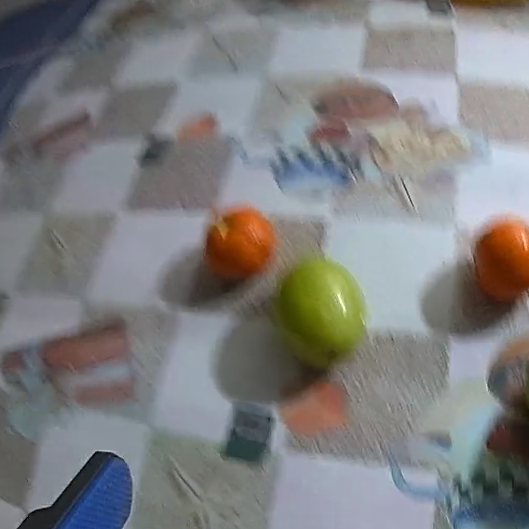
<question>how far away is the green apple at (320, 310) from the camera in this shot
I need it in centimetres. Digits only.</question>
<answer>19.6</answer>
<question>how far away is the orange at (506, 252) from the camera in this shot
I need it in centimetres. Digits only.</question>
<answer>20.0</answer>
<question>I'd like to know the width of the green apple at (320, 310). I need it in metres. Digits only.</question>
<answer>0.038</answer>
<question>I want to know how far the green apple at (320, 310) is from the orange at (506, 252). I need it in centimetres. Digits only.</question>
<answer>8.3</answer>
